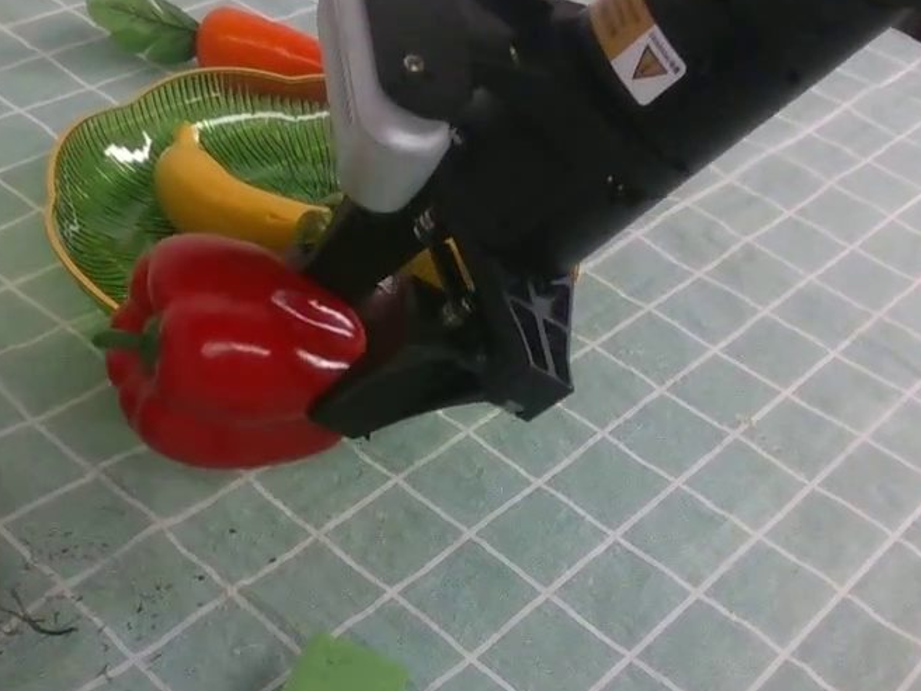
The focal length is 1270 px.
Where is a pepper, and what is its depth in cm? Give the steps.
Location: (232, 337)
Endpoints: (197, 465), (255, 245)
Apparent span = sqrt((255 - 197)^2 + (465 - 245)^2) = 228 px
Real span: about 8.0 cm
Distance from the camera = focal length * real span / apparent span = 1270 * 8.0 / 228 = 44.6 cm
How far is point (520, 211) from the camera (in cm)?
37.8
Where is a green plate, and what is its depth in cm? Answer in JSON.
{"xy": [257, 113], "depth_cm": 66.7}
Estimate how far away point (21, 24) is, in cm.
80.5
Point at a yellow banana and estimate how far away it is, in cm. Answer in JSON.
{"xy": [212, 204], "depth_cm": 59.7}
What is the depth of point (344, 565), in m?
0.514
